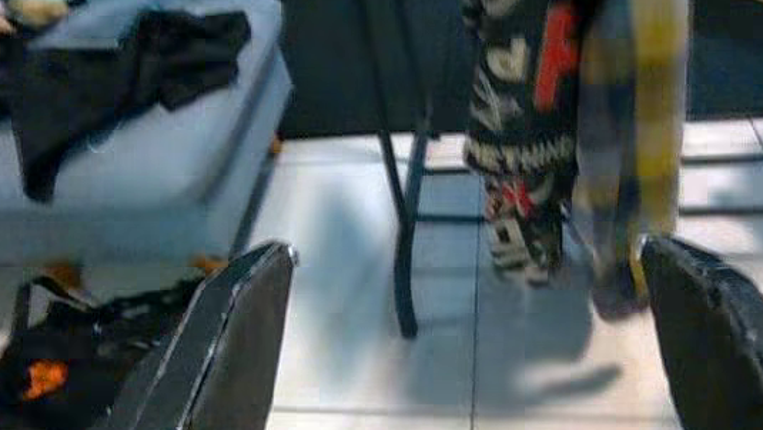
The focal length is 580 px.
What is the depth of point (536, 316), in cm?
92.7
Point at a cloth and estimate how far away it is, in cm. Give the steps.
Location: (64, 95)
Opposite edges: (15, 140), (207, 15)
Span in pixels = √((207 - 15)² + (140 - 15)²) = 229 px
Real span ≈ 35.1 cm
Depth = focal length · real span / span in pixels = 580 · 35.1 / 229 = 88.9 cm
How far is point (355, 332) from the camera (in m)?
0.975
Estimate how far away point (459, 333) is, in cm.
93.7
